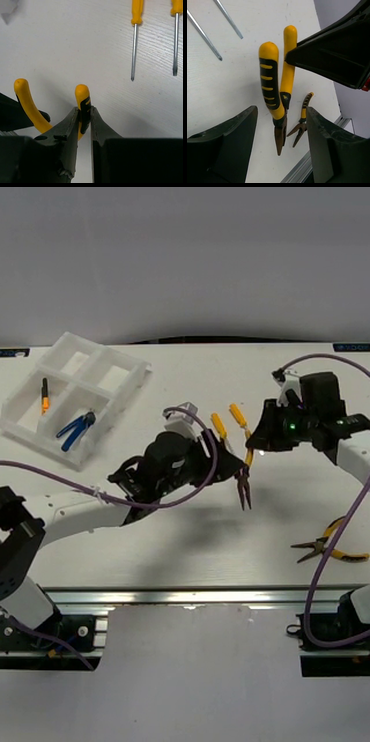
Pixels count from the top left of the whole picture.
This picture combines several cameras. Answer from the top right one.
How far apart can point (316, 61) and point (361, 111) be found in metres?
0.554

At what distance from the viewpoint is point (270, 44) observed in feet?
0.330

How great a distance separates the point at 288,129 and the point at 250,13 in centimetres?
27.5

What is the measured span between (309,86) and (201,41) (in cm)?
30.7

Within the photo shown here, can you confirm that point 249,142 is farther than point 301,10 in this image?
No

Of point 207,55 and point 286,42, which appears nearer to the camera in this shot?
point 286,42

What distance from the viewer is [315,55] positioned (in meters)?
0.149

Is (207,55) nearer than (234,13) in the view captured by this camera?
Yes

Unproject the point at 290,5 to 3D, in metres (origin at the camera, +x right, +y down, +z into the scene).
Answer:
(0.033, -0.243, 0.422)

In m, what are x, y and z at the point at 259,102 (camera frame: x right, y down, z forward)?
(-0.040, 0.023, 0.313)

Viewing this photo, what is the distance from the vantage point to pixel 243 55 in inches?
11.75

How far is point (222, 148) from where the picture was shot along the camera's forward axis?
0.075 m

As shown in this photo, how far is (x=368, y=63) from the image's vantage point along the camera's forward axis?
0.435 ft

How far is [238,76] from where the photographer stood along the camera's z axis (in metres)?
0.286

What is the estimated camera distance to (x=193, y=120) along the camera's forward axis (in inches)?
8.92

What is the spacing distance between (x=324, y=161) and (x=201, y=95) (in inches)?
8.64

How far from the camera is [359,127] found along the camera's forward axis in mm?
628
